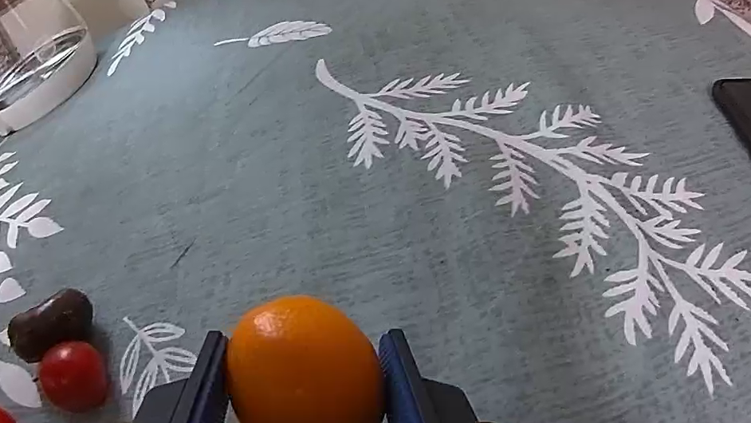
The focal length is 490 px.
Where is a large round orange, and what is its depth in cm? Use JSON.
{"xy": [302, 370], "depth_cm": 10.1}
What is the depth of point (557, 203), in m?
0.17
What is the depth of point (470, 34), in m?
0.28
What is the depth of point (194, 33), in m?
0.43
